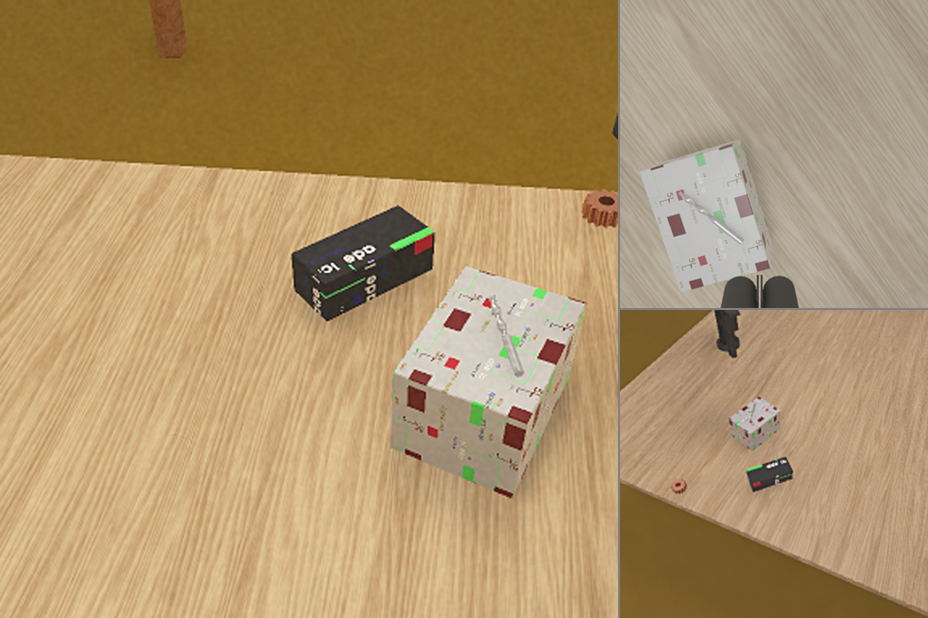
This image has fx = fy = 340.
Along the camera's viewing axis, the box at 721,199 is 0.291m out.
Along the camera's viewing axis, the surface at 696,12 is 0.346m out.
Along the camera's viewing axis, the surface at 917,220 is 0.369m out.
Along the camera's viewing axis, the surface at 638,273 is 0.375m out.
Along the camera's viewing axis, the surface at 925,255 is 0.373m out.
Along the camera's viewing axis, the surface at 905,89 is 0.355m out.
